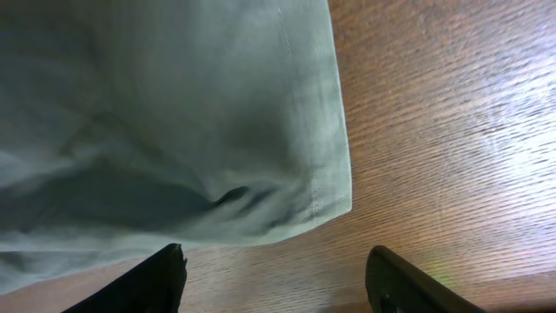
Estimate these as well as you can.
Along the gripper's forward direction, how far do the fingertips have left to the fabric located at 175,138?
63 mm.
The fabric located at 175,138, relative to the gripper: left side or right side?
Left.
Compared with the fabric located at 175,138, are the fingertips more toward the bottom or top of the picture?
Bottom.
